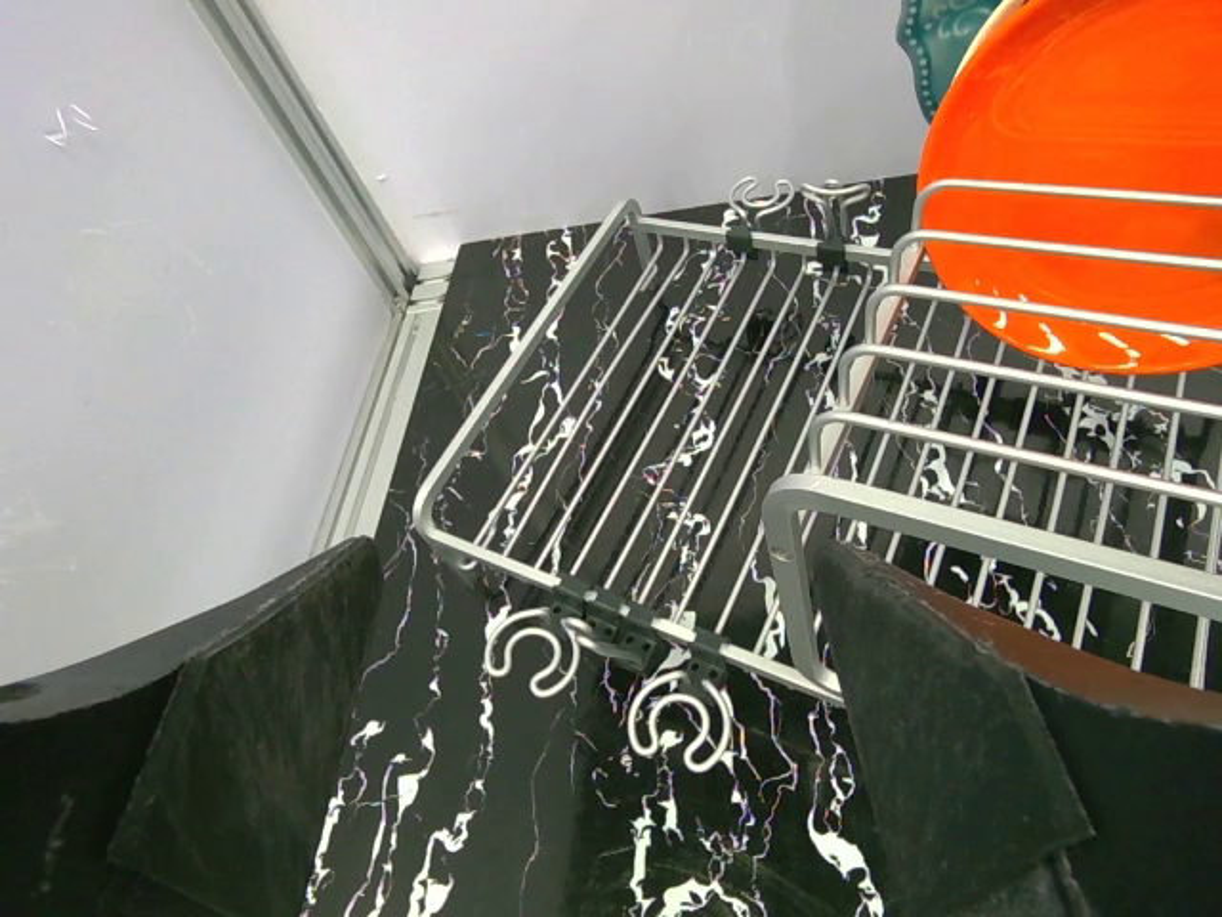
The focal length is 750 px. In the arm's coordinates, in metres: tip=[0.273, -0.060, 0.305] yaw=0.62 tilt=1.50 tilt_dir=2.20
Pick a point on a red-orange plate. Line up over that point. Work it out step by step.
Red-orange plate: pixel (1096, 94)
Going straight down, the gripper lands at: (749, 836)
Offset right in the image ≈ 0.167 m
Offset up in the image ≈ 0.187 m
Image right, in the arm's axes = (cos(yaw), sin(yaw)) = (cos(0.62), sin(0.62)) = (0.814, 0.581)
Image up, in the arm's axes = (-sin(yaw), cos(yaw)) = (-0.581, 0.814)
Move = offset right × image right + offset up × image up = 0.167 × (0.814, 0.581) + 0.187 × (-0.581, 0.814) = (0.027, 0.249) m
Goal = tip + move = (0.273, -0.060) + (0.027, 0.249) = (0.300, 0.189) m
Distance to move = √(0.027² + 0.249²) = 0.250 m
Lined up to begin with (within 0.02 m)? 0.250 ≥ 0.02, so no
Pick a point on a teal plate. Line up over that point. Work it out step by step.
Teal plate: pixel (936, 33)
Going straight down, the gripper lands at: (749, 836)
Offset right in the image ≈ 0.126 m
Offset up in the image ≈ 0.244 m
Image right, in the arm's axes = (cos(yaw), sin(yaw)) = (cos(0.62), sin(0.62)) = (0.814, 0.581)
Image up, in the arm's axes = (-sin(yaw), cos(yaw)) = (-0.581, 0.814)
Move = offset right × image right + offset up × image up = 0.126 × (0.814, 0.581) + 0.244 × (-0.581, 0.814) = (-0.039, 0.272) m
Goal = tip + move = (0.273, -0.060) + (-0.039, 0.272) = (0.234, 0.212) m
Distance to move = √((-0.039)² + 0.272²) = 0.275 m
Lined up to begin with (within 0.02 m)? 0.275 ≥ 0.02, so no
